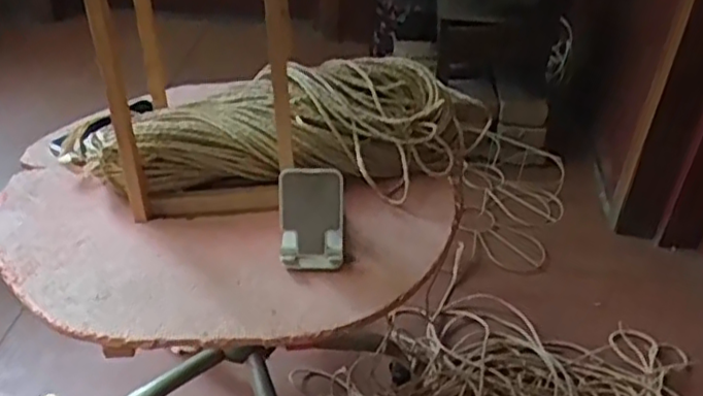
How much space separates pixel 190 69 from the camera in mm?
1626

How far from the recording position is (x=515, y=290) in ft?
4.288

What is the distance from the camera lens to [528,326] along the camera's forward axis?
1182 millimetres

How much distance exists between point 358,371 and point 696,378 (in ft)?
1.797

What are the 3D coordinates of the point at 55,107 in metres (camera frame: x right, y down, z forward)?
(-0.736, -0.224, 1.713)

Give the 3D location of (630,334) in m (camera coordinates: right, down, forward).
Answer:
(0.481, 0.236, 1.191)

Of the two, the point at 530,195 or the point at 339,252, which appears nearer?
the point at 339,252

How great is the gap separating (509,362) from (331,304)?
1.786 feet

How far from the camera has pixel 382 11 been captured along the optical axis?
62.37 inches

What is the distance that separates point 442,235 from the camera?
760 millimetres

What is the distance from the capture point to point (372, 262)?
0.713m

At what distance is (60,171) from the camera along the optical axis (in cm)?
84.3

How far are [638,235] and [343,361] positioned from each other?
690 millimetres

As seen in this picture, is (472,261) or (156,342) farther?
(472,261)

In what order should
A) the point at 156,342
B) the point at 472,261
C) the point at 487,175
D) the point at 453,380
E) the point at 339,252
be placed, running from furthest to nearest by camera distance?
the point at 487,175 > the point at 472,261 > the point at 453,380 > the point at 339,252 > the point at 156,342

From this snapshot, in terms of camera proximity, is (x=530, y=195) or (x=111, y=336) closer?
(x=111, y=336)

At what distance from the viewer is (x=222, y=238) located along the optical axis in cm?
74.9

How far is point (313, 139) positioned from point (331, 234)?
0.136 m

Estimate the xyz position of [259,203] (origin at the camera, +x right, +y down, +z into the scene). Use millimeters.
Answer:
(-103, 6, 774)

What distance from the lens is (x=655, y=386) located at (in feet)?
3.587

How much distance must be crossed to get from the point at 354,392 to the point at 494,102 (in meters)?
0.683

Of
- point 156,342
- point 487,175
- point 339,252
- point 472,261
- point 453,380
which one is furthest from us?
point 487,175

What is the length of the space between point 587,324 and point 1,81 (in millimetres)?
1440
